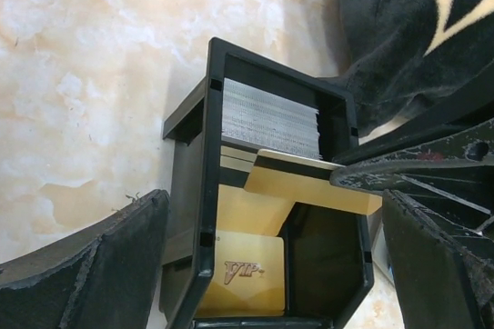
1. In this picture, the gold VIP card at <245, 291> is left of the gripper or right?
left
2. In this picture, how far from the camera is the gold VIP card at <245, 291>? Measure in mm. Just the number.
277
